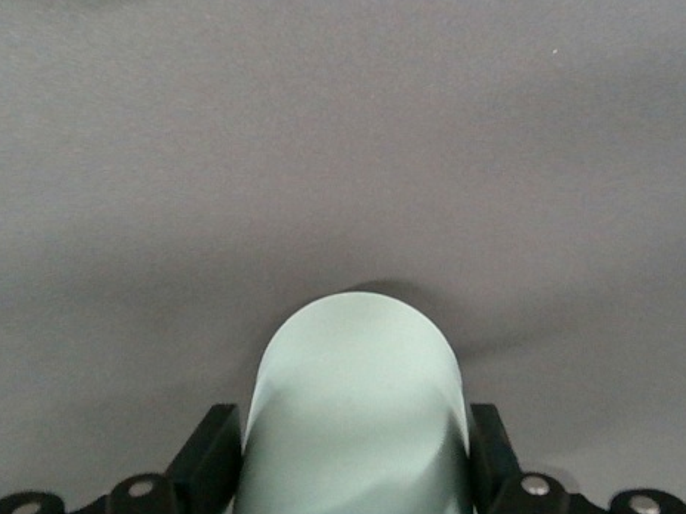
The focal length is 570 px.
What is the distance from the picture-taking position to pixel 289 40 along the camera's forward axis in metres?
0.17

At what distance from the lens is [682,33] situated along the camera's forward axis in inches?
6.66

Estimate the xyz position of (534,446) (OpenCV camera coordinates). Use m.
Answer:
(0.076, 0.075, 0.225)

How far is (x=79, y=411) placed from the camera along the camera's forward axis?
0.712 feet

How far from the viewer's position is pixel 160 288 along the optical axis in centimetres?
20.0

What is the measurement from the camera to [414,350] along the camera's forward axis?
16.9cm

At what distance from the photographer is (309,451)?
137 millimetres

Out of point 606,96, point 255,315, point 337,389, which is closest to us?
point 337,389

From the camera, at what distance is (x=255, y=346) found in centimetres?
20.7

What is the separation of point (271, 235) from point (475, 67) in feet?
0.28

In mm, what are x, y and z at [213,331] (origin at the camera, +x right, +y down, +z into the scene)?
(-45, 26, 205)

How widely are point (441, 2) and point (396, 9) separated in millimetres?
13

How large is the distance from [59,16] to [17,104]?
0.03 m

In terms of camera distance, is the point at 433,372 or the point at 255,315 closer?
the point at 433,372

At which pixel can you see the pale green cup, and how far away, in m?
(354, 442), 0.137 m

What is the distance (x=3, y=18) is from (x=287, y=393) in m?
0.14

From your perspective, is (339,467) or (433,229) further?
(433,229)

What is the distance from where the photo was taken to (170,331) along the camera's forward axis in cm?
20.5
